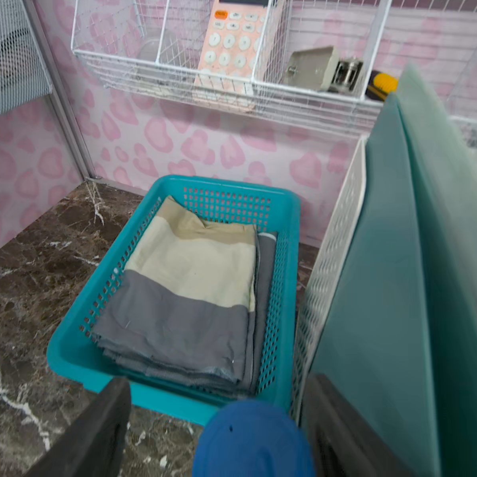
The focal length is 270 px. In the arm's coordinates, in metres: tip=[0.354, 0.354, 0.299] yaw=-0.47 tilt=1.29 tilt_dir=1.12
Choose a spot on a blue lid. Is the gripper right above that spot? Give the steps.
Blue lid: pixel (253, 443)
Where the gripper would land: (221, 450)
Gap right in the picture ≈ 0.018 m
Gap up in the picture ≈ 0.004 m
Picture right, in the arm's axes = (cos(yaw), sin(yaw)) = (cos(-0.47), sin(-0.47)) = (0.892, -0.453)
Picture up, in the arm's axes = (-sin(yaw), cos(yaw)) = (0.453, 0.892)
Move = gap right · picture right + gap up · picture up = 0.018 · (0.892, -0.453) + 0.004 · (0.453, 0.892) = (0.018, -0.005) m
Target = tip + move = (0.354, 0.354) + (0.018, -0.005) = (0.372, 0.349) m
Distance to move = √(0.018² + (-0.005)²) = 0.019 m
Lined up (within 0.02 m)? 0.019 < 0.02, so yes
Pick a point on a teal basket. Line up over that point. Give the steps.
Teal basket: pixel (221, 201)
Where the gripper would land: (221, 450)
Gap right in the picture ≈ 0.002 m
Gap up in the picture ≈ 0.386 m
Picture right, in the arm's axes = (cos(yaw), sin(yaw)) = (cos(-0.47), sin(-0.47)) = (0.892, -0.453)
Picture up, in the arm's axes = (-sin(yaw), cos(yaw)) = (0.453, 0.892)
Move = gap right · picture right + gap up · picture up = 0.002 · (0.892, -0.453) + 0.386 · (0.453, 0.892) = (0.177, 0.343) m
Target = tip + move = (0.354, 0.354) + (0.177, 0.343) = (0.531, 0.697) m
Distance to move = √(0.177² + 0.343²) = 0.386 m
Lined up already (within 0.02 m)? 0.386 ≥ 0.02, so no
